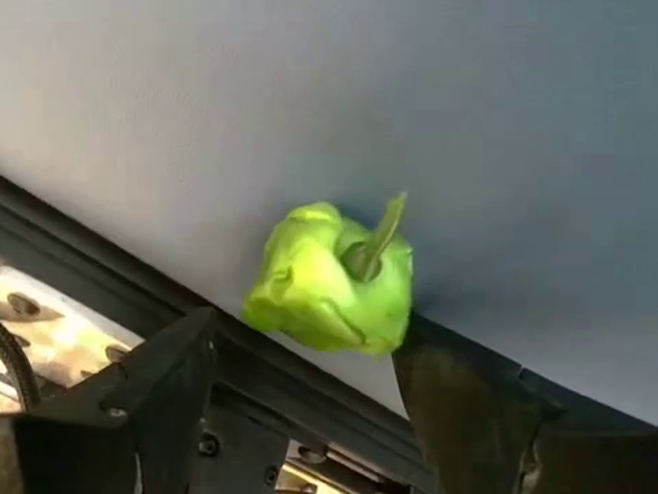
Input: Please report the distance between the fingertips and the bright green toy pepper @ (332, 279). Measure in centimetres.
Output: 3.0 cm.
